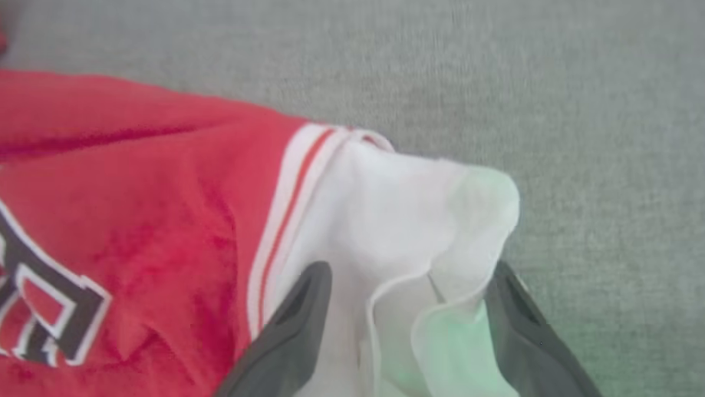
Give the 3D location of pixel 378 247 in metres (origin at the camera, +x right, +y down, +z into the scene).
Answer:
(0.008, 0.015, 0.116)

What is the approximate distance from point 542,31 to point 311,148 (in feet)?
0.38

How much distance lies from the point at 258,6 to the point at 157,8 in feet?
0.18

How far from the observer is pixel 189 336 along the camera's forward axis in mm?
121

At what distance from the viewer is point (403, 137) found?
0.15m

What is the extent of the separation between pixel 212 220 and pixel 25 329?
0.07 m

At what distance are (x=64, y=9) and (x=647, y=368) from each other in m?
0.32

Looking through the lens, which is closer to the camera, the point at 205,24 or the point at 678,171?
the point at 678,171

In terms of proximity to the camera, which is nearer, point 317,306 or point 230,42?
point 317,306

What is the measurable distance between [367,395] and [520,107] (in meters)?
0.12

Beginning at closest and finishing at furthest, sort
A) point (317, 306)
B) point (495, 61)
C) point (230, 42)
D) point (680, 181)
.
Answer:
point (317, 306) → point (680, 181) → point (495, 61) → point (230, 42)

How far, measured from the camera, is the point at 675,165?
0.404 ft

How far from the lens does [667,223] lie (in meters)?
0.12

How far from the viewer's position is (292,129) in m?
0.13

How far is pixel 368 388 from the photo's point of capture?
0.11m

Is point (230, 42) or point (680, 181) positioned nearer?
point (680, 181)

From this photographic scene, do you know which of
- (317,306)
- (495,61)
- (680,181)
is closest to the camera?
(317,306)

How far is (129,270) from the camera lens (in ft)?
0.41

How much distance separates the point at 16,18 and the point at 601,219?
320 millimetres

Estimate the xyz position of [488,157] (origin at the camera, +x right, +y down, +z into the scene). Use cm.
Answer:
(5.1, -1.5, 13.7)

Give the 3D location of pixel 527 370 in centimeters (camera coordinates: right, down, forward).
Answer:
(3.5, 3.4, 7.1)

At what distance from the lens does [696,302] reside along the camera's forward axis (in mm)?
107

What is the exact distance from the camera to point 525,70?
14.8 cm
